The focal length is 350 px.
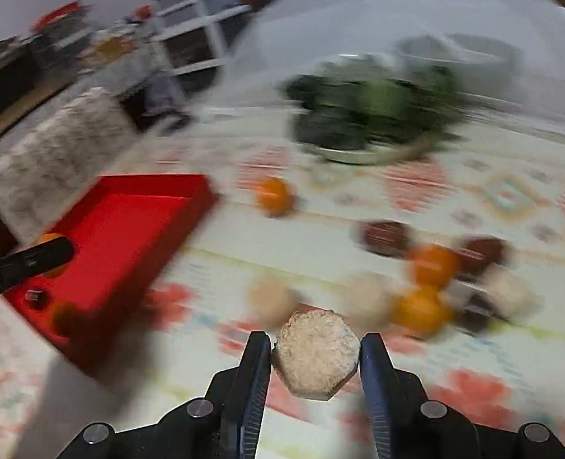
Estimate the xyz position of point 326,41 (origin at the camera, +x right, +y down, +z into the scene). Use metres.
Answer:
(0.067, -0.316, 0.522)

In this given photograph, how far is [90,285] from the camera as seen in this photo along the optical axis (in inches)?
13.46

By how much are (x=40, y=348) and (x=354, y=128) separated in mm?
416

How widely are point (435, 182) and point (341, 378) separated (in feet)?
0.872

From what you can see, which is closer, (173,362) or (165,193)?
(173,362)

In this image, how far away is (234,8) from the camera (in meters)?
1.367

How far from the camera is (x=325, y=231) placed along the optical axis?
307 mm

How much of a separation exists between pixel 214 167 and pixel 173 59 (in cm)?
140.3

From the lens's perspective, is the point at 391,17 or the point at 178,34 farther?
the point at 178,34

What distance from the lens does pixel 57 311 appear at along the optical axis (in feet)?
0.906

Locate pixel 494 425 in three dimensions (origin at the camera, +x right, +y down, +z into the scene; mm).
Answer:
(118, 110, 148)

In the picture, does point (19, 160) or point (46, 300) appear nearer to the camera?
point (46, 300)

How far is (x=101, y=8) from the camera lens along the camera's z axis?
62.54 inches

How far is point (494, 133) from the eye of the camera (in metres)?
0.359

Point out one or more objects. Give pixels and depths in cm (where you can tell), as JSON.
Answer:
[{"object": "red tray", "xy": [124, 246], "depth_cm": 37.6}, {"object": "pale hexagonal cake", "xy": [316, 360], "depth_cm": 11.1}, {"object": "patterned tablecloth", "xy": [517, 371], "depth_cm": 16.6}, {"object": "clear mesh cover", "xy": [403, 6]}]

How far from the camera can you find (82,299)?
0.328 m

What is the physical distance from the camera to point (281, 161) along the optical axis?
0.420m

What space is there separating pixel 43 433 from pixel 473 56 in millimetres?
670
